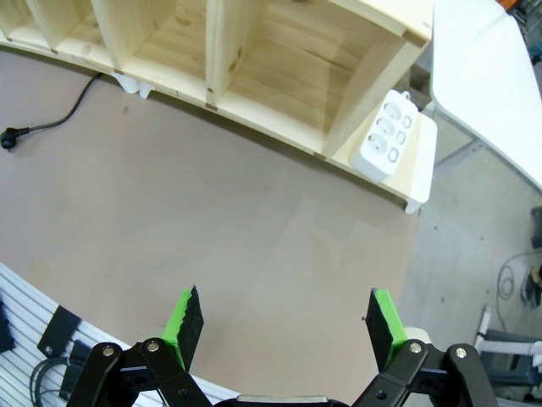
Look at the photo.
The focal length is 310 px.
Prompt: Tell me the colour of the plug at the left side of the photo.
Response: The plug is black.

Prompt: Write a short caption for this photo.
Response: Robot gripper facing a wooden shelf unit

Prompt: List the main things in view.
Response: Wooden shelf unit, power strip, plug and cord, white table, gripper fingers

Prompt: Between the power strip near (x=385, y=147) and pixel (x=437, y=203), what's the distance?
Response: roughly 1.431 m

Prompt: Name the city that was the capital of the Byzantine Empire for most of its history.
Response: Constantinople was the capital of the Byzantine Empire for most of its history.

